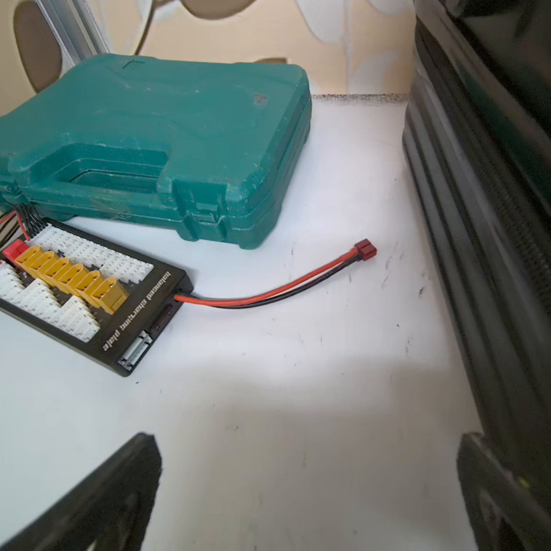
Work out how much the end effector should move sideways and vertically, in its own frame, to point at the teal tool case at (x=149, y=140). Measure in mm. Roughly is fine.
Move 118mm left and 67mm up.

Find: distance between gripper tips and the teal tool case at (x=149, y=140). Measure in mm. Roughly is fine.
The teal tool case at (x=149, y=140) is 229mm away.

